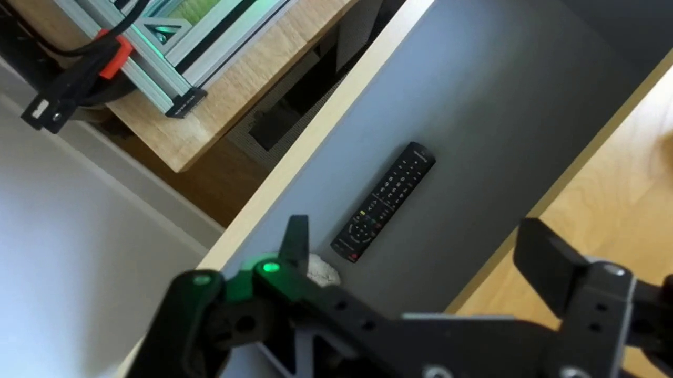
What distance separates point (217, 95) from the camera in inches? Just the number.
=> 15.7
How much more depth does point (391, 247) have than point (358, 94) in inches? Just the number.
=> 8.4
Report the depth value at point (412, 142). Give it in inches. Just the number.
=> 23.1
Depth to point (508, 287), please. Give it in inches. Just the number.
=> 15.6
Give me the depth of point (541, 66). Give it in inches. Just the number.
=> 23.3
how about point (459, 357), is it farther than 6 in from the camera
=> no
